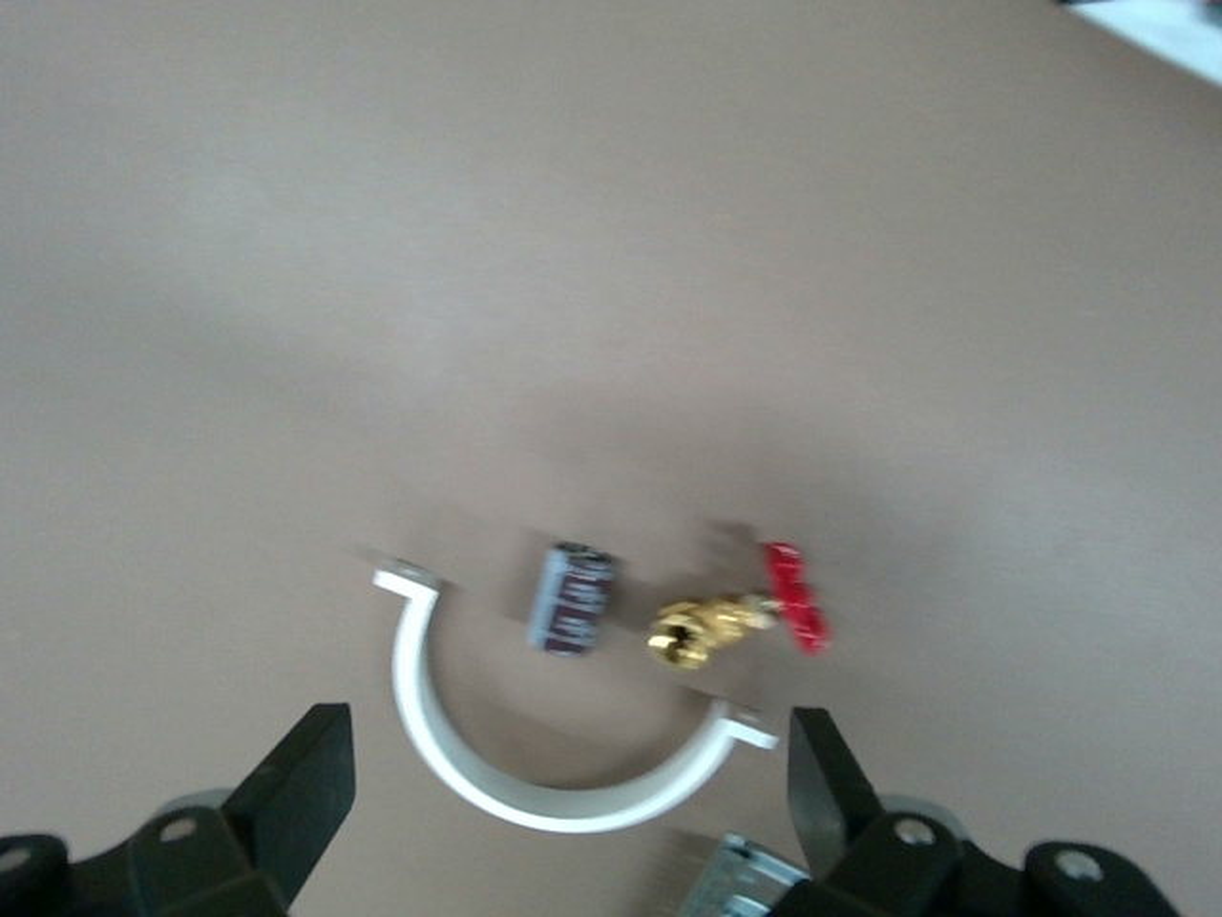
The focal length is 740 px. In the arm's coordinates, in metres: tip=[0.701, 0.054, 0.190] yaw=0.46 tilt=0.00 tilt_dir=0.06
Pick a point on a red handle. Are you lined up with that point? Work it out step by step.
Red handle: at (797, 598)
Spot straight below the gripper: (593, 570)
Gap right in the image: about 0.089 m
Gap up in the image: about -0.010 m
Image right, in the arm's axes = (cos(yaw), sin(yaw)) = (cos(0.46), sin(0.46)) = (0.896, 0.444)
Image up, in the arm's axes = (-sin(yaw), cos(yaw)) = (-0.444, 0.896)
Move = gap right * image right + gap up * image up = 0.089 * (0.896, 0.444) + (-0.010) * (-0.444, 0.896) = (0.084, 0.031) m
New position = tip + move = (0.701, 0.054) + (0.084, 0.031) = (0.785, 0.085) m
Distance to move = sqrt(0.084^2 + 0.031^2) = 0.090 m
Lined up (within 0.02 m)? 0.090 >= 0.02, so no
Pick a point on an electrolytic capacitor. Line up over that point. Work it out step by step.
Electrolytic capacitor: at (569, 597)
Spot straight below the gripper: (593, 570)
Gap right in the image: about -0.010 m
Gap up in the image: about -0.012 m
Image right, in the arm's axes = (cos(yaw), sin(yaw)) = (cos(0.46), sin(0.46)) = (0.896, 0.444)
Image up, in the arm's axes = (-sin(yaw), cos(yaw)) = (-0.444, 0.896)
Move = gap right * image right + gap up * image up = -0.010 * (0.896, 0.444) + (-0.012) * (-0.444, 0.896) = (-0.004, -0.015) m
New position = tip + move = (0.701, 0.054) + (-0.004, -0.015) = (0.697, 0.039) m
Distance to move = sqrt((-0.004)^2 + (-0.015)^2) = 0.016 m
Lined up before the move (within 0.02 m)? 0.016 < 0.02, so yes
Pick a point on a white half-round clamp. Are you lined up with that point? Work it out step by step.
White half-round clamp: at (573, 807)
Spot straight below the gripper: (593, 570)
Gap right in the image: about -0.013 m
Gap up in the image: about -0.122 m
Image right, in the arm's axes = (cos(yaw), sin(yaw)) = (cos(0.46), sin(0.46)) = (0.896, 0.444)
Image up, in the arm's axes = (-sin(yaw), cos(yaw)) = (-0.444, 0.896)
Move = gap right * image right + gap up * image up = -0.013 * (0.896, 0.444) + (-0.122) * (-0.444, 0.896) = (0.043, -0.115) m
New position = tip + move = (0.701, 0.054) + (0.043, -0.115) = (0.744, -0.061) m
Distance to move = sqrt(0.043^2 + (-0.115)^2) = 0.123 m
Lined up (within 0.02 m)? 0.123 >= 0.02, so no
